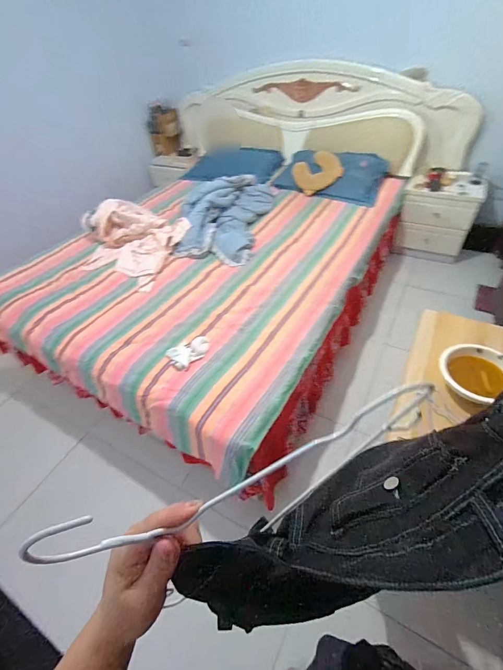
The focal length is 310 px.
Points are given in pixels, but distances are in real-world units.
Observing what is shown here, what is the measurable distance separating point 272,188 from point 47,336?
1642 mm

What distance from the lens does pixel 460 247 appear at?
7.215 feet

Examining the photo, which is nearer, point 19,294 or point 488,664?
point 488,664

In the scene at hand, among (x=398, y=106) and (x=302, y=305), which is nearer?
(x=302, y=305)

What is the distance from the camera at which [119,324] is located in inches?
56.36

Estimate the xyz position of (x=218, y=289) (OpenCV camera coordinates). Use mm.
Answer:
(-162, -224, 1540)

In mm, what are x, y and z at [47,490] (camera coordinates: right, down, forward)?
(-903, 691, 1394)

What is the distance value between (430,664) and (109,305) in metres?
1.785

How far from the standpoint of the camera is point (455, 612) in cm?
100.7

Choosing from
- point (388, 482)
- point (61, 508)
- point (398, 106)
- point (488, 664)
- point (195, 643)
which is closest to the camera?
point (388, 482)

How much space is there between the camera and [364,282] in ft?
5.794

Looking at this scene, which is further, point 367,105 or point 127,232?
point 367,105

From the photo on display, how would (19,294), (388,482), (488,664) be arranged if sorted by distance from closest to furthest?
1. (388,482)
2. (488,664)
3. (19,294)

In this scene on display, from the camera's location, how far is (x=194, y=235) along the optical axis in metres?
1.721

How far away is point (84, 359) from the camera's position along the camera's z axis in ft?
4.311

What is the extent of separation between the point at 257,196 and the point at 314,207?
1.318ft

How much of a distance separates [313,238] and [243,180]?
2.154 ft

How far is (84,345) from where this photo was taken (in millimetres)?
1387

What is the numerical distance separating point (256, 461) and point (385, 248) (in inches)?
66.12

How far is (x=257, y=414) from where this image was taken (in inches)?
41.28

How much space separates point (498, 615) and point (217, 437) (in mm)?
1012

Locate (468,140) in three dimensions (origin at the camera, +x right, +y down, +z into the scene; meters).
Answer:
(1.454, -1.307, 2.109)

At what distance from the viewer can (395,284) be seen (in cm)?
221.0
